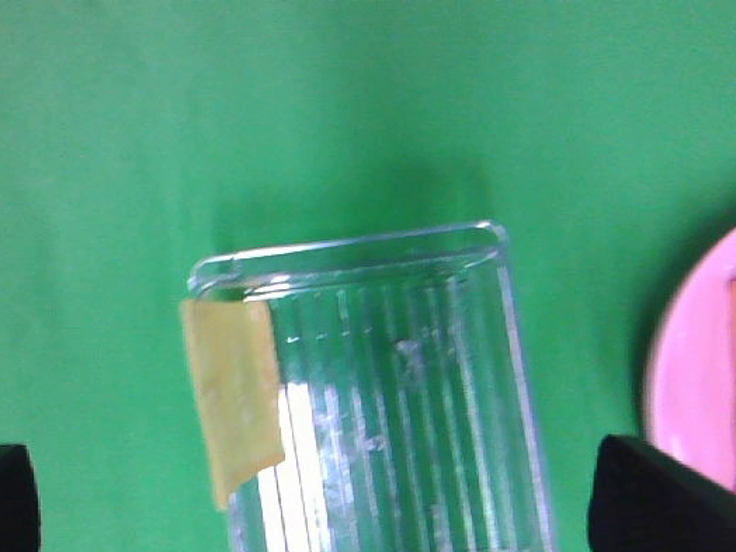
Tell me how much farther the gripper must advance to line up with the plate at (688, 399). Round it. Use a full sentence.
Along where the gripper points, the separation between its tips and the plate at (688, 399) is 18 centimeters.
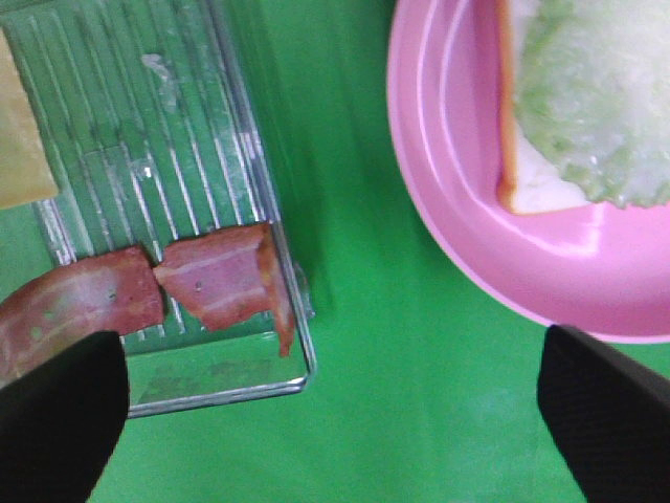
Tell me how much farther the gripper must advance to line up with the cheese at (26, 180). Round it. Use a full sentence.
Along where the gripper points, the separation between its tips and the cheese at (26, 180) is 13 centimeters.
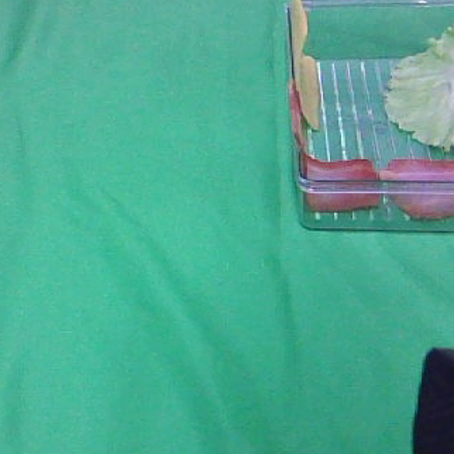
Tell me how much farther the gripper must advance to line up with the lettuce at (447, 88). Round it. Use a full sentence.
Along where the gripper points, the separation between its tips and the lettuce at (447, 88) is 38 centimeters.
